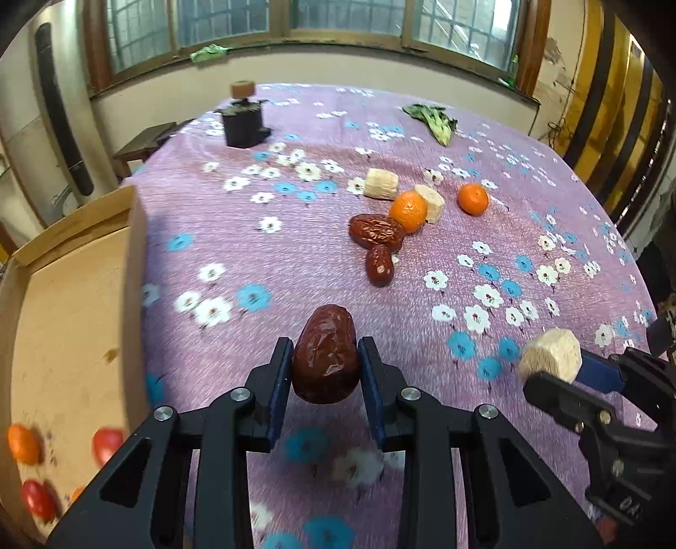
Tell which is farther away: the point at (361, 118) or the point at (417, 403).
The point at (361, 118)
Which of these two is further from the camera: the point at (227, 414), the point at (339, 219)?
The point at (339, 219)
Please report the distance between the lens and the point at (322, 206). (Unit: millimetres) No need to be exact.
236 mm
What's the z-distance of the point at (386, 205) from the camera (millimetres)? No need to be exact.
246 mm
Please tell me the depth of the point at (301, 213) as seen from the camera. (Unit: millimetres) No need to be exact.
228 mm
